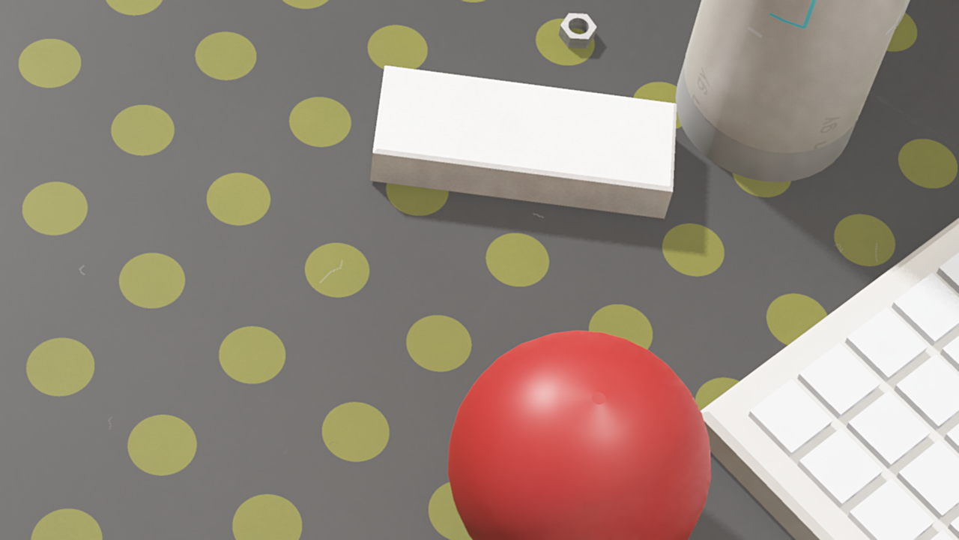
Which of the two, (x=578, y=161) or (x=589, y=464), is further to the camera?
(x=578, y=161)

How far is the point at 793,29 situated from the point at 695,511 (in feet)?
0.45

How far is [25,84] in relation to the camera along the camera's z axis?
0.64 metres

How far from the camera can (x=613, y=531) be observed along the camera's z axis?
526mm

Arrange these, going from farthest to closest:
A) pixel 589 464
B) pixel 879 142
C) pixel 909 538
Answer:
pixel 879 142 > pixel 909 538 > pixel 589 464

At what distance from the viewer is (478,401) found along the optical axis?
1.778 ft

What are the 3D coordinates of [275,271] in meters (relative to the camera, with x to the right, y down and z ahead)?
(-0.058, 0.001, 0.616)

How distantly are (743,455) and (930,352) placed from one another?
0.07m

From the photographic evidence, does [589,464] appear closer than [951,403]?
Yes

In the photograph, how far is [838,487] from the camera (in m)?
0.58

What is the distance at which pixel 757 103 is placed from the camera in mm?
622

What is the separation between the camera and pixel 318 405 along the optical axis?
1.952 ft

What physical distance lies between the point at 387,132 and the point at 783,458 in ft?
0.48

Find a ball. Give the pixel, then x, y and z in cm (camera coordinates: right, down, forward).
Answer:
(579,445), at (2.4, 4.2, 52.3)

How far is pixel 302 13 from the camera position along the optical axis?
0.67 metres

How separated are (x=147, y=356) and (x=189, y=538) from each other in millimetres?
56

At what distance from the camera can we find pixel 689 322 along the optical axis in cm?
62.1

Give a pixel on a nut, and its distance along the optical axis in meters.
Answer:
[580,24], 0.673 meters

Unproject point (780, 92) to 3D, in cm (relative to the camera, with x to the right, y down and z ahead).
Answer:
(8.5, -5.0, 61.5)
